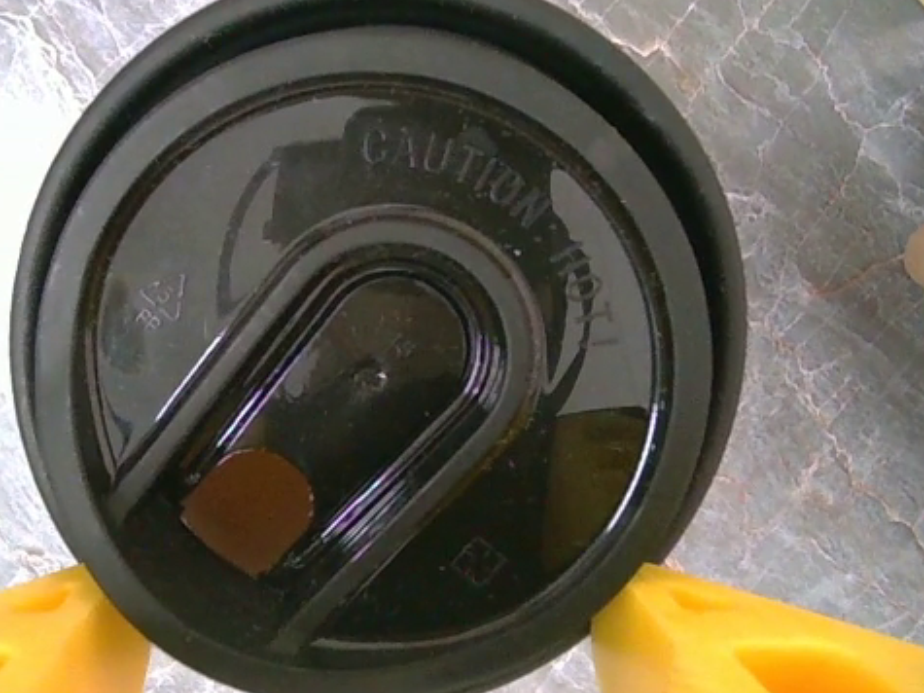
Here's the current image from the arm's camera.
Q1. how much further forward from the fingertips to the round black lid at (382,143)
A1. Roughly 1.0 cm

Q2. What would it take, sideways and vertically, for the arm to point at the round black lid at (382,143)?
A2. 0.1 cm to the right, then 5.4 cm up

